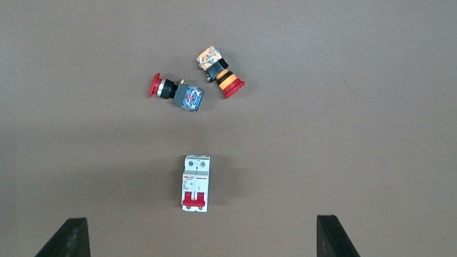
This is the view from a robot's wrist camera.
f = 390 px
would 81 centimetres of forward travel leave the gripper short of the white breaker
Write 1 for yes and 0 for no.
0
gripper to the white breaker: go left or go right?
Left.
